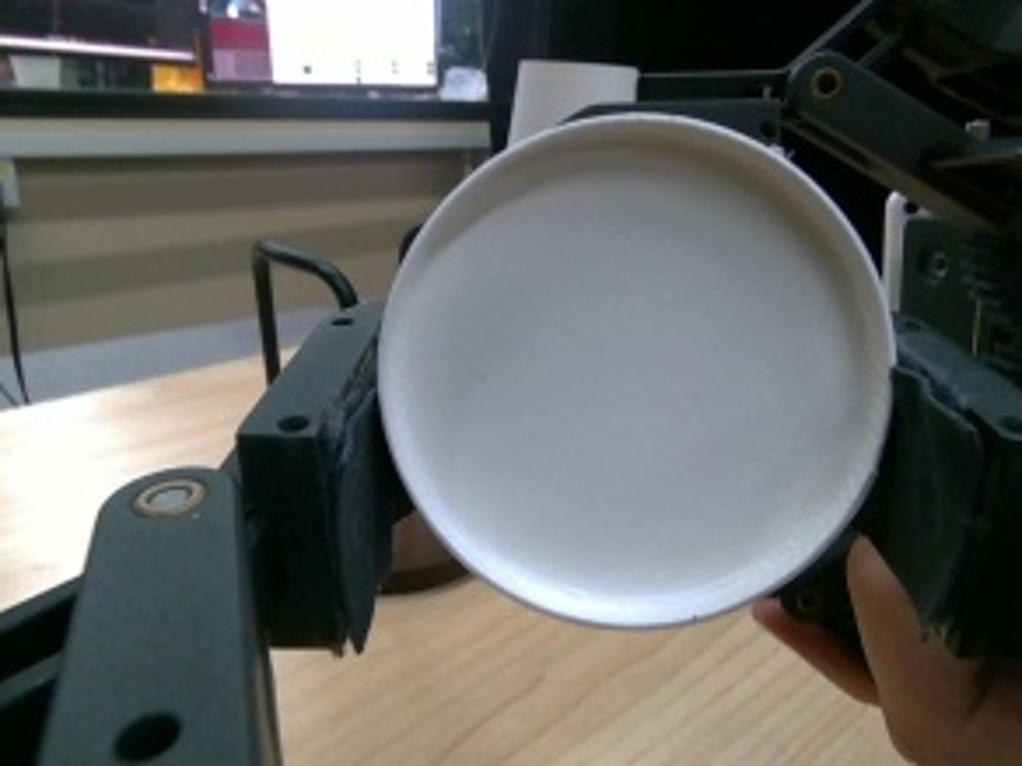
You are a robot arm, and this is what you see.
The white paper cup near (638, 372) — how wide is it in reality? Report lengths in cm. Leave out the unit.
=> 5.9
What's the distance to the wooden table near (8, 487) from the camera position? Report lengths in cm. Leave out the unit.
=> 34.8
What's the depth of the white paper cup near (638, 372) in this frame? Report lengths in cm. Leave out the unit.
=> 8.9
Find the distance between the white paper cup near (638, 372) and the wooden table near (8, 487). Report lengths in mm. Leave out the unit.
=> 370
